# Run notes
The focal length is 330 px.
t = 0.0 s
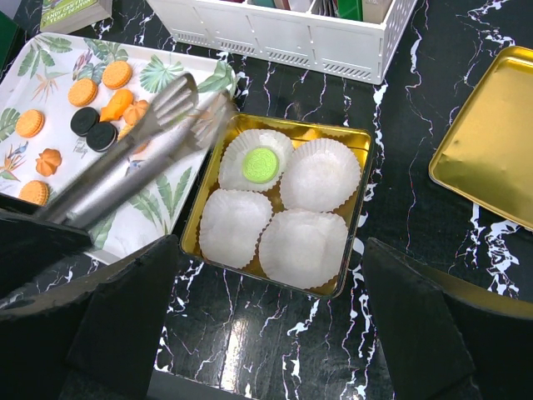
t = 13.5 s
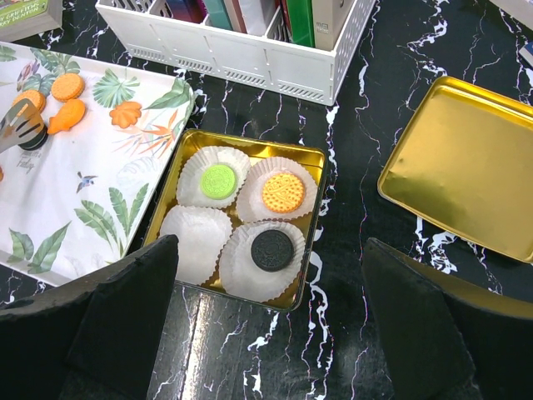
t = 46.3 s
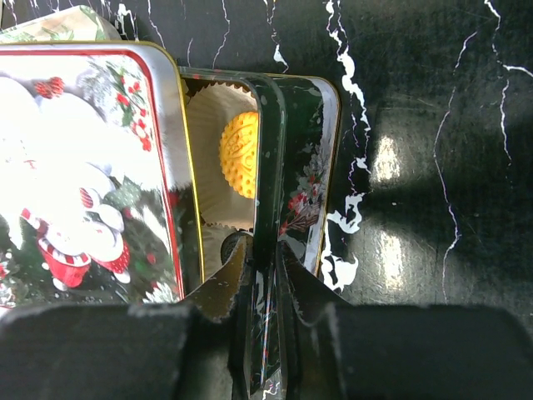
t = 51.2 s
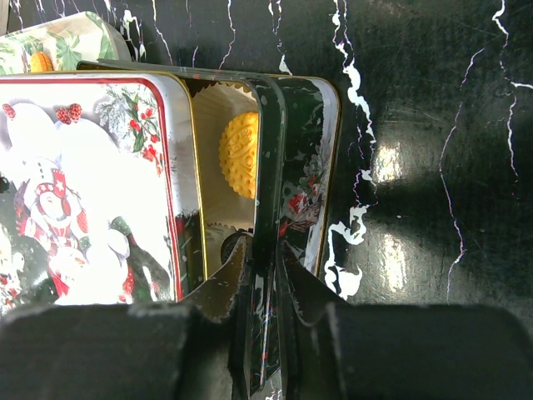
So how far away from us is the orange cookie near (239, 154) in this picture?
Depth: 6.8 inches.

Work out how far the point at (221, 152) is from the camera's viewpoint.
Looks like 7.1 inches.

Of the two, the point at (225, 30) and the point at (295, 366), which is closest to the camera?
That's the point at (295, 366).

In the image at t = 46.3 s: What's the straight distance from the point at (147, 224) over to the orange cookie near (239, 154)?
About 2.3 inches, straight-line.

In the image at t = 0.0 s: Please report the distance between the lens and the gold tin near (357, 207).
It's 12.3 inches away.

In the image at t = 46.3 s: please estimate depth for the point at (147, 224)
6.3 inches from the camera.

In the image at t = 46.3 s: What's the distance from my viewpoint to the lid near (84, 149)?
It's about 6.2 inches away.

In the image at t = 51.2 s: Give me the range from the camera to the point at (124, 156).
Approximately 5.9 inches.

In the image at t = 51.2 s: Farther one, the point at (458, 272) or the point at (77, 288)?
The point at (77, 288), I'd say.

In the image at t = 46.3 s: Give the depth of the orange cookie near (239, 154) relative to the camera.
The orange cookie near (239, 154) sits about 6.9 inches away.

